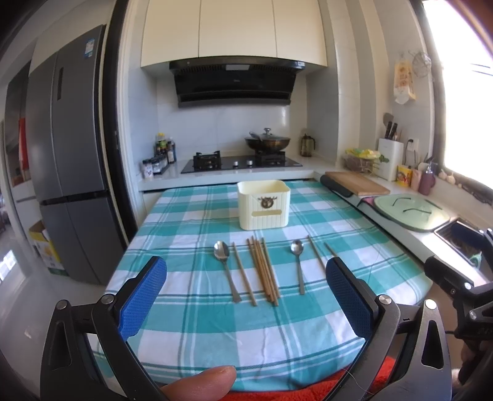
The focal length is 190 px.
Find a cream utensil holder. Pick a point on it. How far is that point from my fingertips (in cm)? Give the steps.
Where the fingertips would meet: pixel (244, 253), depth ~ 13.1 cm
Cream utensil holder: pixel (262, 201), depth ~ 56.9 cm
Forward = object depth - fingertip depth = 56.9 - 13.1 = 43.8 cm
Right of the fingertips ~ 5.4 cm
Down from the fingertips ~ -4.4 cm
Total distance = sqrt(forward**2 + right**2 + down**2) = sqrt(43.8**2 + 5.4**2 + (-4.4)**2) = 44.4 cm
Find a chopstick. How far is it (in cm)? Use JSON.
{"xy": [243, 274], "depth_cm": 42.6}
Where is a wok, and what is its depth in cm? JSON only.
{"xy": [267, 142], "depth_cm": 115.0}
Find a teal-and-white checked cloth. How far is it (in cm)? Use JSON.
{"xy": [194, 329], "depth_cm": 28.6}
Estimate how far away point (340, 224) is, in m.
0.61
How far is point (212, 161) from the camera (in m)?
1.22
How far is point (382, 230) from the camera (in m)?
0.55
